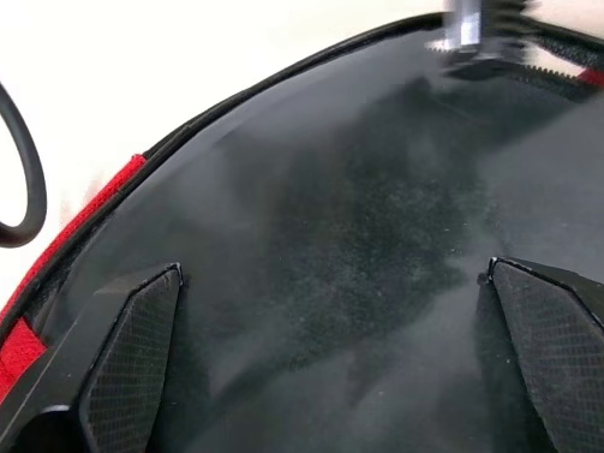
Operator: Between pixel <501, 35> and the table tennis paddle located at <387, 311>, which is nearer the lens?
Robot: the table tennis paddle located at <387, 311>
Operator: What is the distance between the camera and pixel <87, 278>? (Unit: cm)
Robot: 10.2 centimetres
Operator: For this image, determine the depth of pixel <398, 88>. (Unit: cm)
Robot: 13.2 centimetres
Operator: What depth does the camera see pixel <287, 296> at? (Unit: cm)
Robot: 10.3 centimetres
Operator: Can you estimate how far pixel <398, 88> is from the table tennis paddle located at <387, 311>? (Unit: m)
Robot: 0.065 metres
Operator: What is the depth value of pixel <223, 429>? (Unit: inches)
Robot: 3.4 inches
